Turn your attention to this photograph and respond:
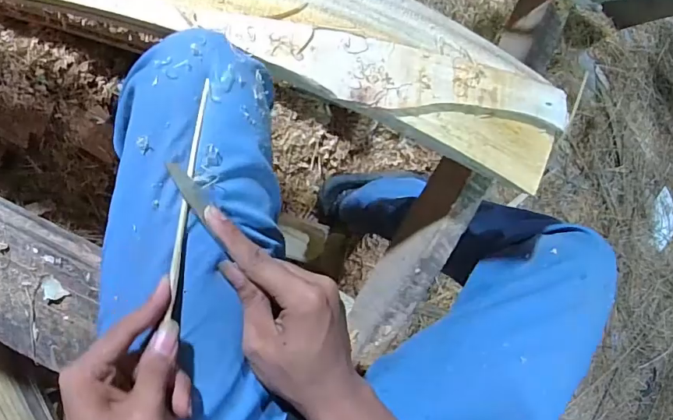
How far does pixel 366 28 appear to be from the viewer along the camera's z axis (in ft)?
1.346

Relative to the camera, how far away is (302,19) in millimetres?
403

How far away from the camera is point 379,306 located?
1.836 feet

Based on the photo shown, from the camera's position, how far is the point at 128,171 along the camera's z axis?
0.324m

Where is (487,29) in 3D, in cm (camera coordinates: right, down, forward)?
(35.7, -39.7, 97.9)

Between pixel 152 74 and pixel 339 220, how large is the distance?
0.593 metres

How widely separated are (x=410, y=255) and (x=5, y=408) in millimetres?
737

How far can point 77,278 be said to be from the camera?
424mm

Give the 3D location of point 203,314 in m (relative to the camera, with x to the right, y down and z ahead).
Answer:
(-0.090, 0.071, 0.312)

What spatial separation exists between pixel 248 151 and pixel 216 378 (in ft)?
0.533

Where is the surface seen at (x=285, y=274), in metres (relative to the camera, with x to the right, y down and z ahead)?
(-0.033, 0.042, 0.312)

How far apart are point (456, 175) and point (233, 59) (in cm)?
34.6

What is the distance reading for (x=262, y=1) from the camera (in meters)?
0.397

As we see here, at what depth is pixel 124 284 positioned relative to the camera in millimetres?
308

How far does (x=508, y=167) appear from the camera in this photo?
44.9 cm

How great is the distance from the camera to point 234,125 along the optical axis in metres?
0.334

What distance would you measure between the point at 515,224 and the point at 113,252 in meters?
0.469
